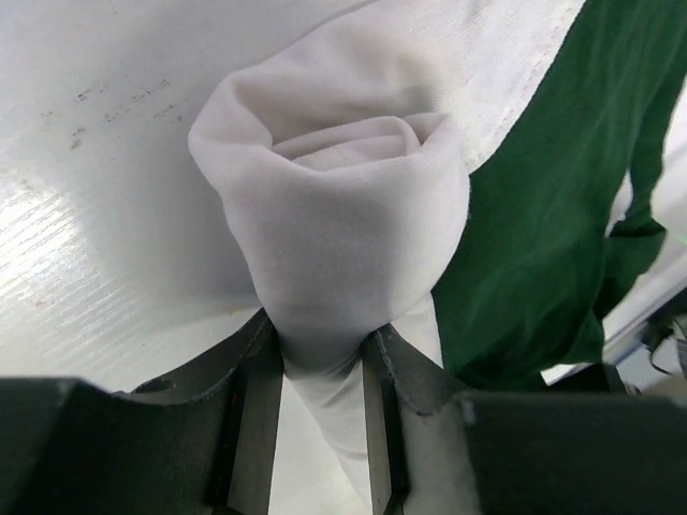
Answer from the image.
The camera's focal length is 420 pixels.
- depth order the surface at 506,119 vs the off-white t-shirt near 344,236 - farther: the surface at 506,119
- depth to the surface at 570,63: 14.8 cm
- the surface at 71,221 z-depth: 10.3 cm
